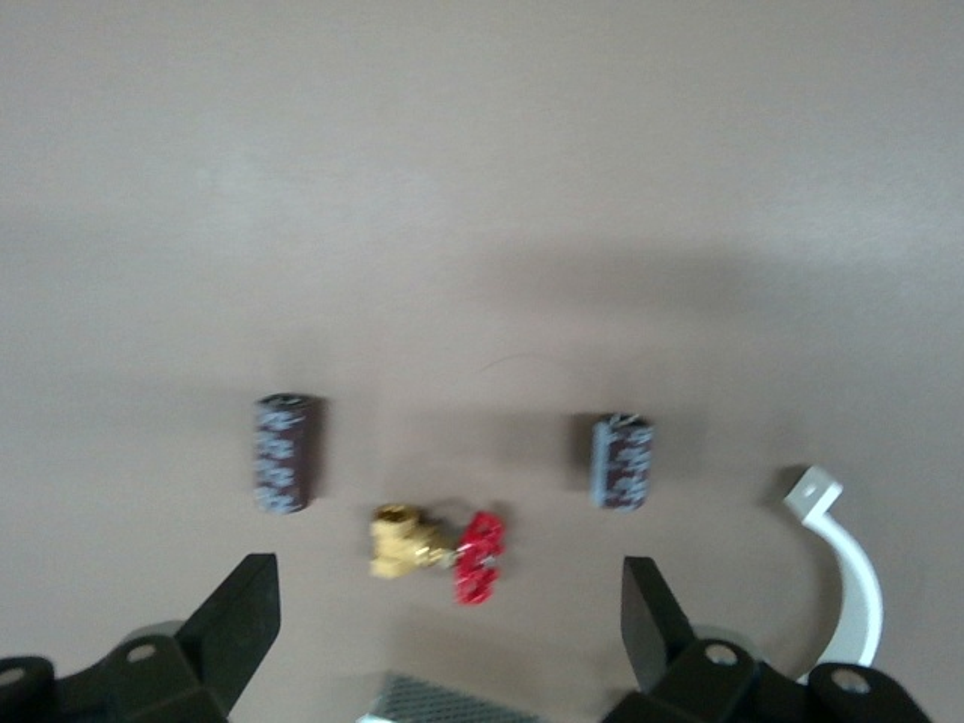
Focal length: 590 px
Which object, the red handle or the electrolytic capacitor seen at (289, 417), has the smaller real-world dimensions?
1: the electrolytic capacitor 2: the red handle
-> 2: the red handle
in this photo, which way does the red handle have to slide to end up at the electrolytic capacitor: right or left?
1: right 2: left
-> 2: left
